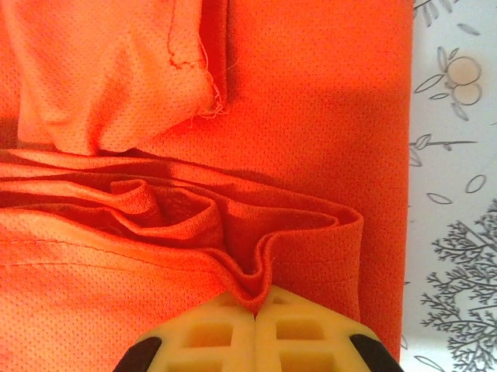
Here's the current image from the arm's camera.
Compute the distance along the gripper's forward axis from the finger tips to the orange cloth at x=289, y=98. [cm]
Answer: 3.4 centimetres
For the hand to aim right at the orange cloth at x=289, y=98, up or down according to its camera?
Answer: up
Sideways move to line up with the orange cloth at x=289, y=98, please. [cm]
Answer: right 1.2 centimetres
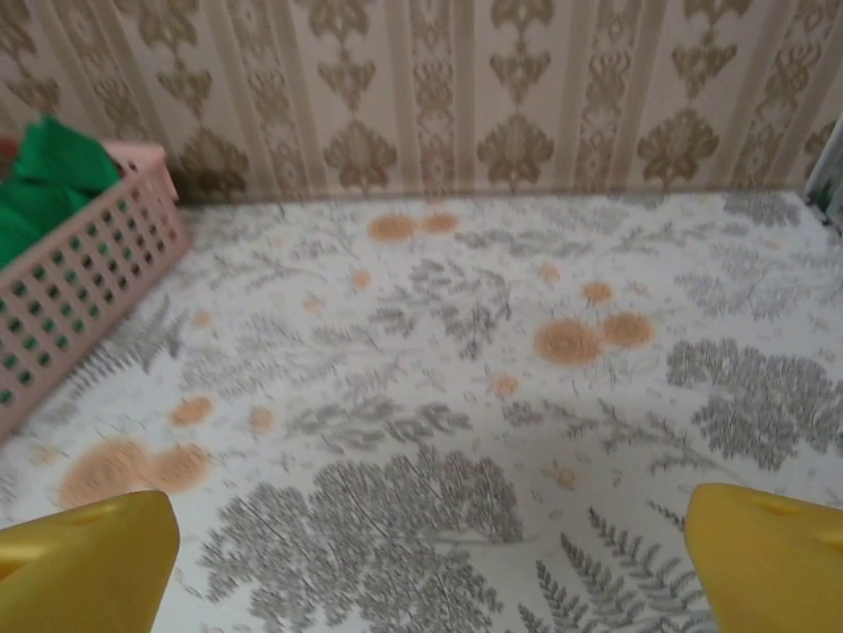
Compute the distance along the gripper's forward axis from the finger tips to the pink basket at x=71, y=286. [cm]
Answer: 23.4 centimetres
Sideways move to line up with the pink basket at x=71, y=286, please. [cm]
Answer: left 22.4 centimetres
